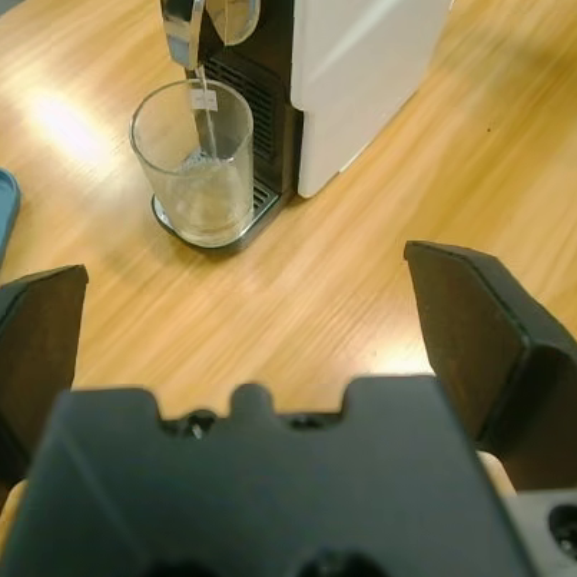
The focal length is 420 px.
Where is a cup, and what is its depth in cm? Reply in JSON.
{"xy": [192, 129], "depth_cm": 28.2}
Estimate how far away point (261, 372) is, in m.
0.295
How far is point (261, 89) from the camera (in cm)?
25.0
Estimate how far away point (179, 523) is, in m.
0.044
